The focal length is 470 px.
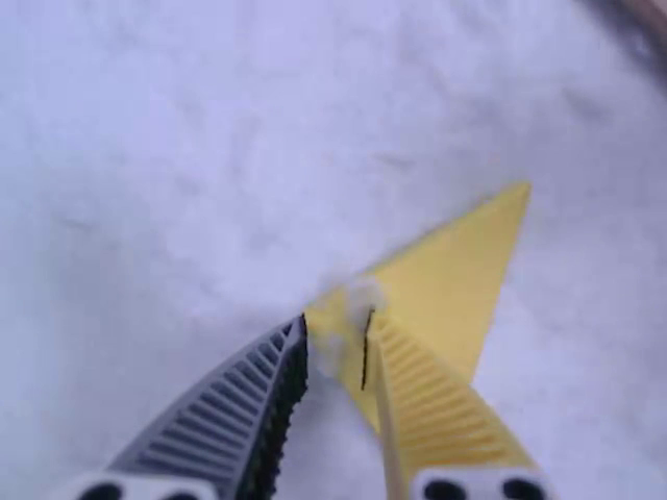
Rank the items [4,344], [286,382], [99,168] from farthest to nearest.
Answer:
[4,344] > [99,168] > [286,382]

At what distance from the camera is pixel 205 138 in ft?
0.396

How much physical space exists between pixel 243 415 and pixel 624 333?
0.326ft

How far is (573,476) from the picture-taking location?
13.7cm

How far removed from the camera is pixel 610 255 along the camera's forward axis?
118mm

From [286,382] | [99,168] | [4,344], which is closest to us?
[286,382]

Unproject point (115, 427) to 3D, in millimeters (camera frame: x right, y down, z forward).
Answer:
(-70, 56, 151)

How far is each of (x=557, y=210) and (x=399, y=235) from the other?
0.039 m

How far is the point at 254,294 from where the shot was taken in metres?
0.132

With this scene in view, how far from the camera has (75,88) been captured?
0.121 m

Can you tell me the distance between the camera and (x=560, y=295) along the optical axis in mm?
122

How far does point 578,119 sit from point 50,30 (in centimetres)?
13.0

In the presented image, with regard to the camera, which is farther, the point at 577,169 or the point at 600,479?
the point at 600,479

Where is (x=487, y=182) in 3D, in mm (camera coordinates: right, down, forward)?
(38, -17, 116)

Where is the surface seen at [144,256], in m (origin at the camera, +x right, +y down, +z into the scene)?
(-0.053, 0.002, 0.132)

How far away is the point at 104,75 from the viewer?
119 millimetres

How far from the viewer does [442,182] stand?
0.385 feet

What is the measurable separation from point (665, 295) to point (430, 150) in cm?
7.0

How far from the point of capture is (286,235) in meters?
0.126

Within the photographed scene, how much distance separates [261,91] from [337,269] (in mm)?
49

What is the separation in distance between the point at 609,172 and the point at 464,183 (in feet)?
0.110

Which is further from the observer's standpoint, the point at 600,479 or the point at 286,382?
the point at 600,479

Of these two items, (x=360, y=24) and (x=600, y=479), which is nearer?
(x=360, y=24)
